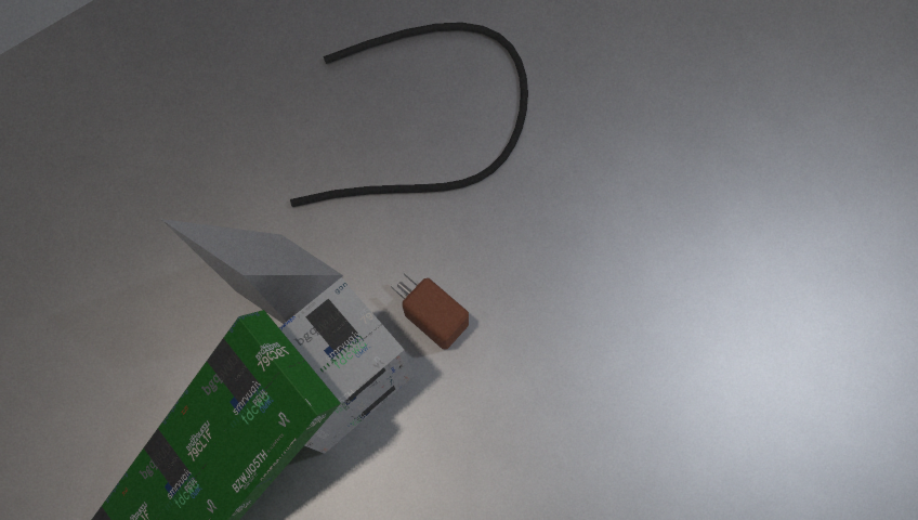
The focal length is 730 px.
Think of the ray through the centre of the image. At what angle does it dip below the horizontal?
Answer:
71°
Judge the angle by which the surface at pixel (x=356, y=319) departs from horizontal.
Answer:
0°
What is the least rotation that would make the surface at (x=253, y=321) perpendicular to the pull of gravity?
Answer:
53°
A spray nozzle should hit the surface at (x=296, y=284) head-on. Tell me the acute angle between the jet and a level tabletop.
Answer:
0°
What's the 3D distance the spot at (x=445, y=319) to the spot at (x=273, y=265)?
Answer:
0.119 m
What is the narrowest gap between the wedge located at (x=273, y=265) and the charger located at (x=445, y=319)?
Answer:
0.042 m
